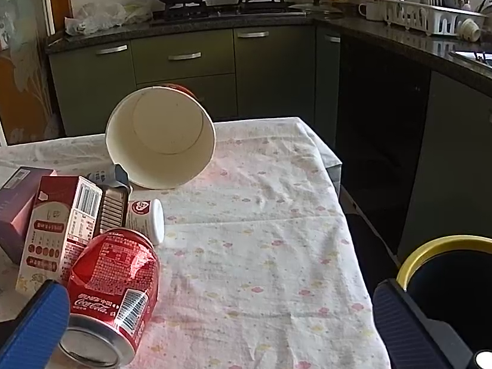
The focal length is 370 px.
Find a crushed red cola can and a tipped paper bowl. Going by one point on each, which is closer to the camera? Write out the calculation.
Crushed red cola can: at (111, 296), depth: about 24.5 cm
Tipped paper bowl: at (162, 138), depth: about 47.3 cm
Compare the depths: 24.5 < 47.3
Closer: crushed red cola can
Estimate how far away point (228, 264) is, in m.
0.343
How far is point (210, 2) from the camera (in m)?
1.928
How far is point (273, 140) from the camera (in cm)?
54.7
